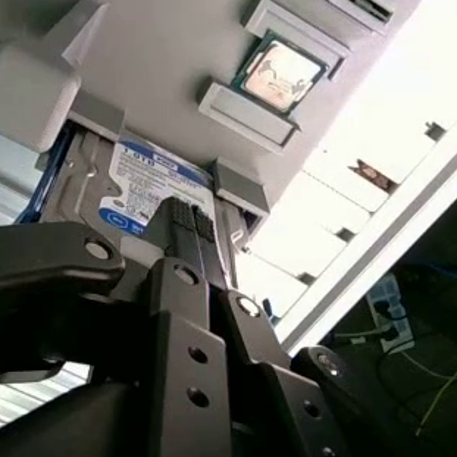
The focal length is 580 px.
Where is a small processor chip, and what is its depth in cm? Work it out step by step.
Pixel: (281, 75)
Edge pixels: (251, 58), (307, 91)
Apparent span = √((307 − 251)² + (91 − 58)²) = 65 px
True span ≈ 3.5 cm
Distance = focal length × true span ÷ apparent span = 580 × 3.5 ÷ 65 = 31.2 cm
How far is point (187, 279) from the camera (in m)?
0.12
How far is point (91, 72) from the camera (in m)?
0.32
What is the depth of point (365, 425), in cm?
10.7
